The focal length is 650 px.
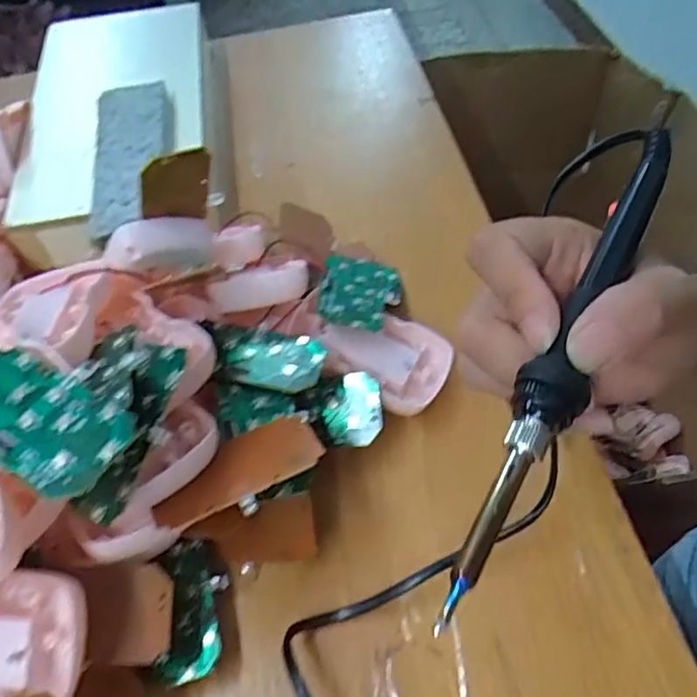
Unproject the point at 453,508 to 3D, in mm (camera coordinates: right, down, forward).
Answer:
(54, 82, 333)

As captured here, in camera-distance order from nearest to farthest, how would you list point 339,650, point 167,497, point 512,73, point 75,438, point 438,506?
1. point 75,438
2. point 167,497
3. point 339,650
4. point 438,506
5. point 512,73

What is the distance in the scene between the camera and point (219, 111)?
0.522m

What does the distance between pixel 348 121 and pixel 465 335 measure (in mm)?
427

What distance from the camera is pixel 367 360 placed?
0.358 m

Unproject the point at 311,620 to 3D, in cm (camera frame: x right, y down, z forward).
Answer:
(-1.7, 12.6, 30.3)

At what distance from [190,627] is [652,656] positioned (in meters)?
0.206

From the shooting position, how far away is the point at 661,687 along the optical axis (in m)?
0.282

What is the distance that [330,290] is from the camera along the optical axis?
371 millimetres

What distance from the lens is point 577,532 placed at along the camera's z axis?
1.046ft

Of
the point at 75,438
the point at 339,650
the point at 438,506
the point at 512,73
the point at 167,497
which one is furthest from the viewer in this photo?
the point at 512,73

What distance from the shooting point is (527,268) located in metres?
0.221

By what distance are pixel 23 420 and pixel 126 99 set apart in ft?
1.020

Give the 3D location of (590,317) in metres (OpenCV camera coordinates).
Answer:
(0.076, -0.010, 0.205)

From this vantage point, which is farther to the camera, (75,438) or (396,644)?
(396,644)

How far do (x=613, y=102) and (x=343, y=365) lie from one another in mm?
873

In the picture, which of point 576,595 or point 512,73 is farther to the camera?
point 512,73

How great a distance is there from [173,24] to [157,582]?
426 mm

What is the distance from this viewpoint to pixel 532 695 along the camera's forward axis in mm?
281

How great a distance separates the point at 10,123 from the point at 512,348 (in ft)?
1.324

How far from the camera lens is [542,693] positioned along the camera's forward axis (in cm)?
28.2

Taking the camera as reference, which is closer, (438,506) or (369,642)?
(369,642)

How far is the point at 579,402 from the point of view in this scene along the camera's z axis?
205mm
